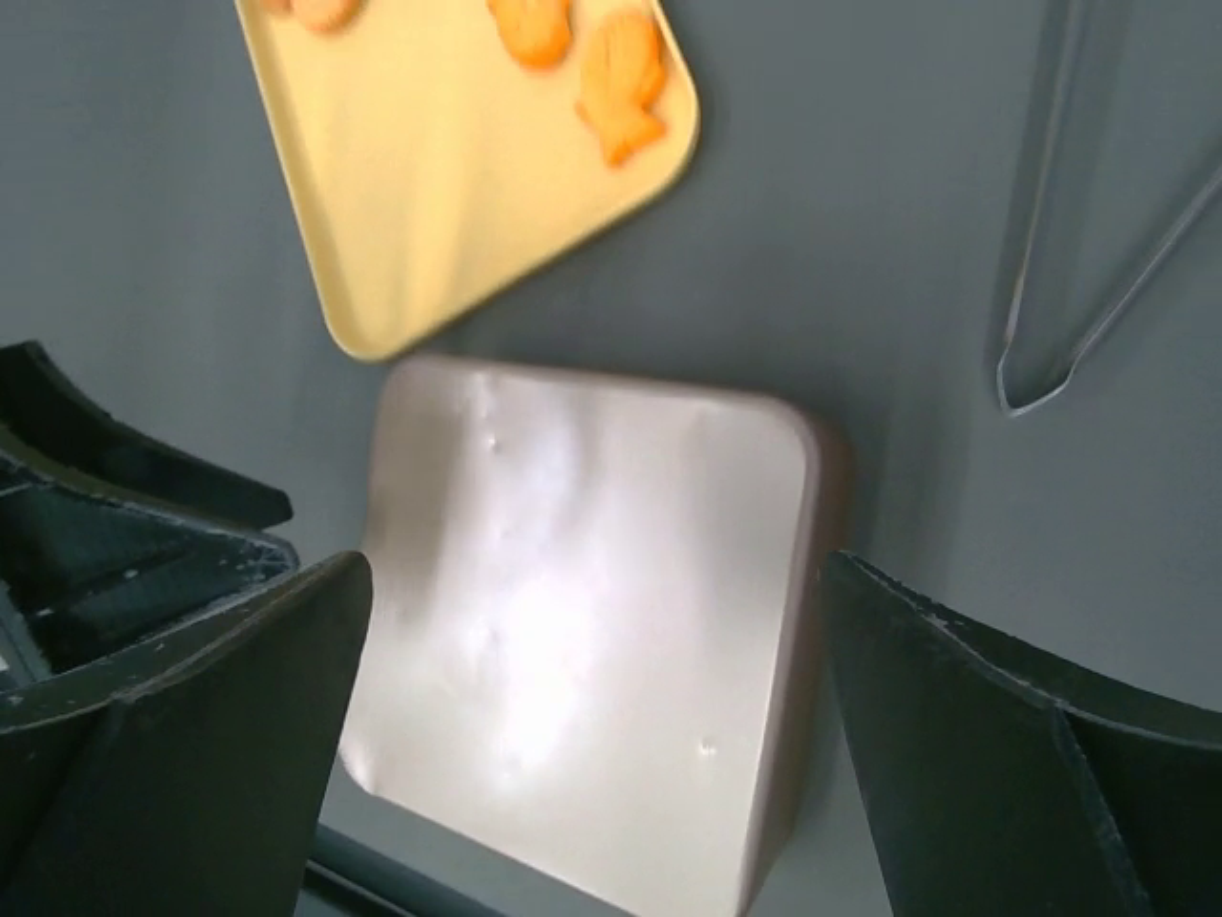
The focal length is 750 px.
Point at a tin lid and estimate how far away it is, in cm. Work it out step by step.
Location: (592, 631)
Edge pixels: (555, 878), (620, 376)
Span in pixels = √((620 − 555)² + (878 − 376)²) = 506 px
Physical span ≈ 18.1 cm
Depth = focal length × physical span / span in pixels = 750 × 18.1 / 506 = 26.8 cm
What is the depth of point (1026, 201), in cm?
26.2
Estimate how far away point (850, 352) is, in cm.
28.9
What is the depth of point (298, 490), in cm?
42.2
